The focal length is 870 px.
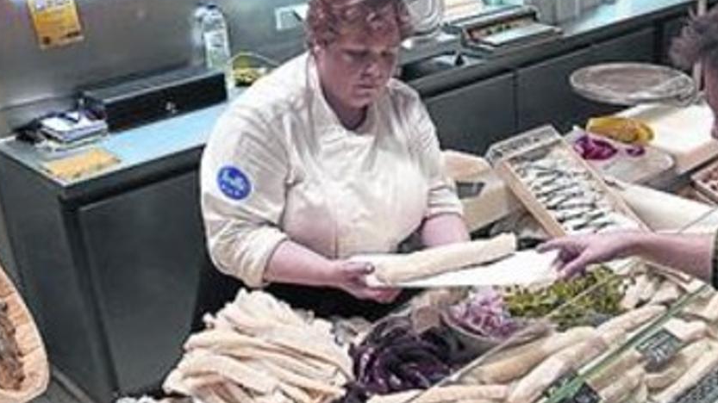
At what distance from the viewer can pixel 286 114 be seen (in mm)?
1763

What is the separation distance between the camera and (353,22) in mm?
1693

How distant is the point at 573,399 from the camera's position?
129 cm

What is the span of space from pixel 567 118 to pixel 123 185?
7.28 feet

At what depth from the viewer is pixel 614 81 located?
8.06 ft

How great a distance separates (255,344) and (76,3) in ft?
6.90

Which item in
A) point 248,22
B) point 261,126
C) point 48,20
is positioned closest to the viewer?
point 261,126

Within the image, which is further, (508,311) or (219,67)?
(219,67)

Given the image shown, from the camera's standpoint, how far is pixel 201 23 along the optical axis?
331 cm

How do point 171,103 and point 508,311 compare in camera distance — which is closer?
point 508,311

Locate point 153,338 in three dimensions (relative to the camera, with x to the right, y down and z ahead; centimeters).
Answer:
(-67, 45, 286)

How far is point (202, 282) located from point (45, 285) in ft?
3.69

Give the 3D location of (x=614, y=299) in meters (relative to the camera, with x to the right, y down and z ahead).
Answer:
(0.44, 0.17, 1.49)

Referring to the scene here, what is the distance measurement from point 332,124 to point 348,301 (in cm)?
37

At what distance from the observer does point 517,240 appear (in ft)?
5.79

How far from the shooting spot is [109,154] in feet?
8.80

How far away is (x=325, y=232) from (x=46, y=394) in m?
1.70

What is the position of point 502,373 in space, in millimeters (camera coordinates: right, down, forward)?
(210, 250, 1273)

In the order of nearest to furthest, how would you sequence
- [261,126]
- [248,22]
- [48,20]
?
[261,126]
[48,20]
[248,22]

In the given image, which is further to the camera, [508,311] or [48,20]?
[48,20]

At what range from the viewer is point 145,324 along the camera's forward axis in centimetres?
282

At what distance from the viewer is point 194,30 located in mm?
3328

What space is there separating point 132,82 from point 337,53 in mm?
1606
